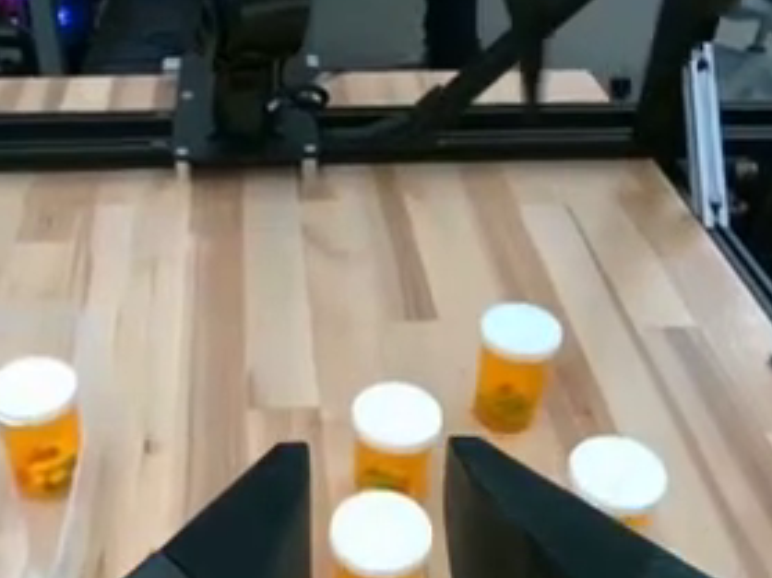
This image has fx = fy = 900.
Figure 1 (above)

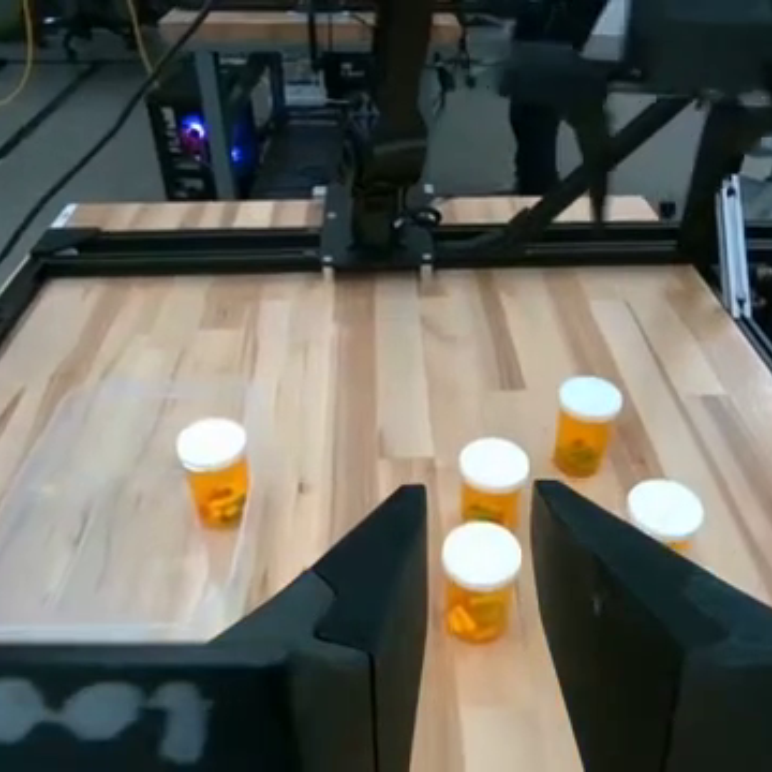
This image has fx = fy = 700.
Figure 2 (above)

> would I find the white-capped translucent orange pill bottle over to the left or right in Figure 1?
left
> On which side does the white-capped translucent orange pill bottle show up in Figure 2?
left
